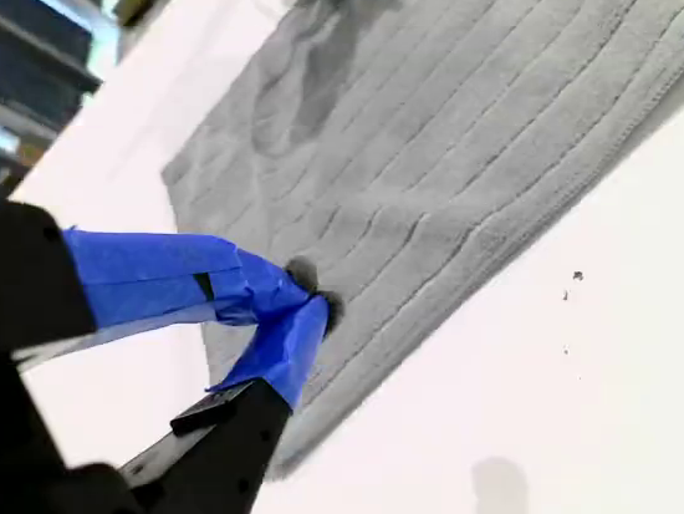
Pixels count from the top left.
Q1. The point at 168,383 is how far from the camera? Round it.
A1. about 32 centimeters

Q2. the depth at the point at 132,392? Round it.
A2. about 34 centimeters

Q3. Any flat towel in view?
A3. yes

